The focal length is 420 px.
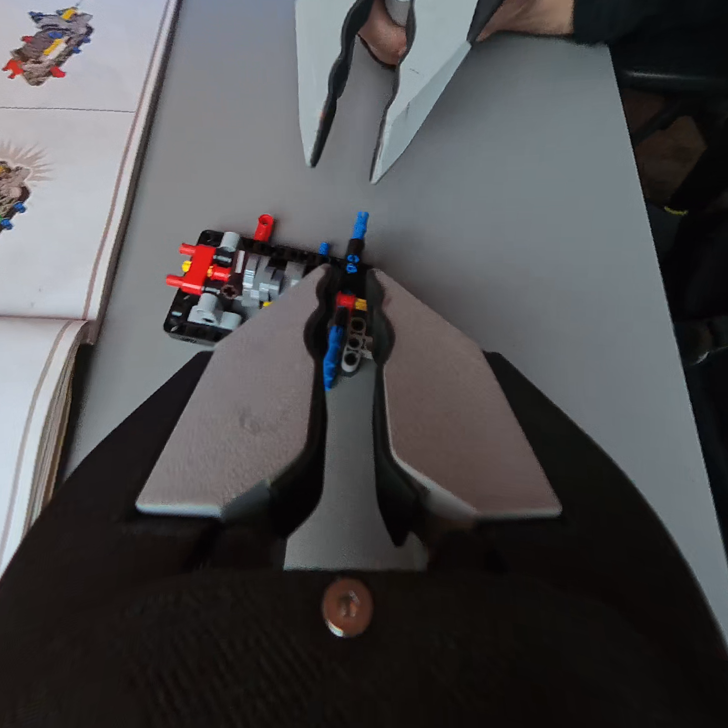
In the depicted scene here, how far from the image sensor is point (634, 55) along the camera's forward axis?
30.9cm

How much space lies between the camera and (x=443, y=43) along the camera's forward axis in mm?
152

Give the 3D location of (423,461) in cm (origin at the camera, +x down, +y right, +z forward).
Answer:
(1.6, 1.0, 7.4)

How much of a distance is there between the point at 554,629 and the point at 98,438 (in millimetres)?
183

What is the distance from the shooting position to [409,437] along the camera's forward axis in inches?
3.07

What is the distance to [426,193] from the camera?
9.00 inches

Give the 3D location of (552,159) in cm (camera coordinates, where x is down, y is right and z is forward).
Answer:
(-12.4, 11.3, 24.3)

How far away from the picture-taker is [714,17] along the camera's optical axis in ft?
0.880

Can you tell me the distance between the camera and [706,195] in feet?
1.464

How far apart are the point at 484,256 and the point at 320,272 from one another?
0.417ft

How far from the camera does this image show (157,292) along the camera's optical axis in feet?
0.651

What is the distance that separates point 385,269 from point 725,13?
306 mm

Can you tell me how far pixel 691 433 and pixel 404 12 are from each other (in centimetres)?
24.5

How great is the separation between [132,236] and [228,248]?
0.205 ft

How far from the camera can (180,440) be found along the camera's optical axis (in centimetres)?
7.6

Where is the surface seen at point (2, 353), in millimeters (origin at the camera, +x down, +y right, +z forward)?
(-6, -149, 170)

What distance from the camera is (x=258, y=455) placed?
74 mm

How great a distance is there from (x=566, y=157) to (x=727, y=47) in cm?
21.2
